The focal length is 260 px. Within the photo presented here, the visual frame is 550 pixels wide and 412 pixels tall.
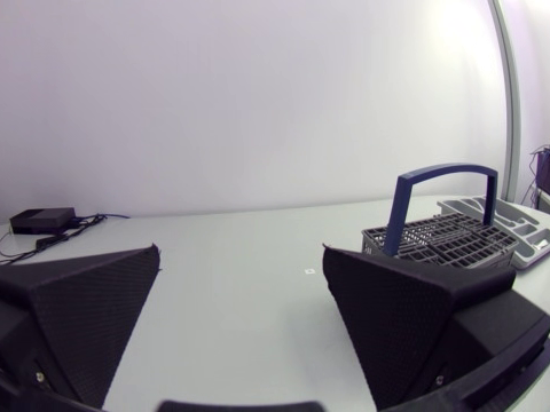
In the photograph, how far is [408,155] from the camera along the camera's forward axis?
874mm

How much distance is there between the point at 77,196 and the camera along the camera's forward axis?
27.47 inches

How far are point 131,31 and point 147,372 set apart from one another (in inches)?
34.24

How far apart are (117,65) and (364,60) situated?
0.810 m

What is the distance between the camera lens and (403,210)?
10.13 inches

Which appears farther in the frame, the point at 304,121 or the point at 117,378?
the point at 304,121

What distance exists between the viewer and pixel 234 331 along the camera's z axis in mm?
321

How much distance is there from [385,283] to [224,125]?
2.409 feet

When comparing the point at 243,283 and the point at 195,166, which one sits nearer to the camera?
the point at 243,283

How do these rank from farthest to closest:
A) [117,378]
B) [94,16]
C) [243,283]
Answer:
[94,16] → [243,283] → [117,378]

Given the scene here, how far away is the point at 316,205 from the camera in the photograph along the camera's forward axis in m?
0.867

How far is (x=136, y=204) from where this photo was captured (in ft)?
2.457

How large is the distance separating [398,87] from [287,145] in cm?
47.6

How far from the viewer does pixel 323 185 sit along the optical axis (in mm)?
845

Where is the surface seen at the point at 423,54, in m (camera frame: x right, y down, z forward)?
(0.608, -0.568, 0.770)

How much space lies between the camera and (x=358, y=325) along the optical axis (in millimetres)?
81

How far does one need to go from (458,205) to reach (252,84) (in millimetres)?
721

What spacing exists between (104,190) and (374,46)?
1.041 m

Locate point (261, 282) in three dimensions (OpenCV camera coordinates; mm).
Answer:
(-21, 134, 442)

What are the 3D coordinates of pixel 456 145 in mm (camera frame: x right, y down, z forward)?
(804, -238, 911)

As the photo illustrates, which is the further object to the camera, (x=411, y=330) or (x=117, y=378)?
(x=117, y=378)

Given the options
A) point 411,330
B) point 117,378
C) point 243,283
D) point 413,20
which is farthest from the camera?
point 413,20

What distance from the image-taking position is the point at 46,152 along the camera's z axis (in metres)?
0.627
